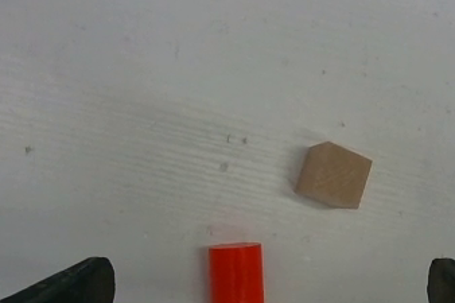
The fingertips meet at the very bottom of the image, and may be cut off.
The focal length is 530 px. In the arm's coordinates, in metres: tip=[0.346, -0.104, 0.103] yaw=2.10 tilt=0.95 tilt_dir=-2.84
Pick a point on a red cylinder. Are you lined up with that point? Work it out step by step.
Red cylinder: at (236, 264)
Where the gripper would land, going straight down: (212, 277)
Offset right in the picture ≈ 0.009 m
Offset up in the picture ≈ 0.005 m
Picture right, in the arm's axes = (cos(yaw), sin(yaw)) = (cos(2.10), sin(2.10)) = (-0.505, 0.863)
Picture up, in the arm's axes = (-sin(yaw), cos(yaw)) = (-0.863, -0.505)
Move = offset right × picture right + offset up × picture up = 0.009 × (-0.505, 0.863) + 0.005 × (-0.863, -0.505) = (-0.009, 0.005) m
Goal = tip + move = (0.346, -0.104) + (-0.009, 0.005) = (0.337, -0.099) m
Distance to move = √((-0.009)² + 0.005²) = 0.010 m
Lined up (within 0.02 m)? 0.010 < 0.02, so yes
